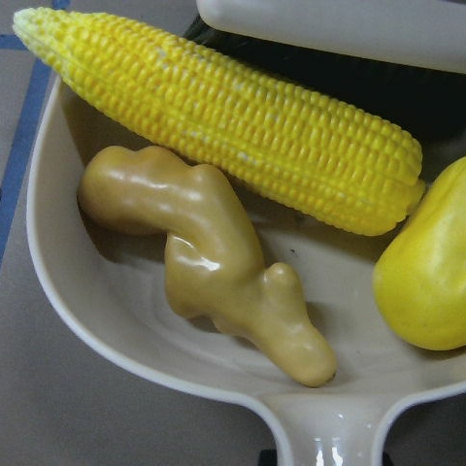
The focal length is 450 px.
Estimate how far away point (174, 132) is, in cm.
18.7
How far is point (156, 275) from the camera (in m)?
0.201
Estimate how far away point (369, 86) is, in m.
0.198
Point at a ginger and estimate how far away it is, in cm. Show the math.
Position in the image: (145, 191)
Opposite edges: (112, 146), (324, 383)
Size in the image = √((324 - 112)² + (383 - 146)²) = 318 px
Real size ≈ 13.2 cm
Distance = focal length · real size / size in the image = 450 · 13.2 / 318 = 18.7 cm
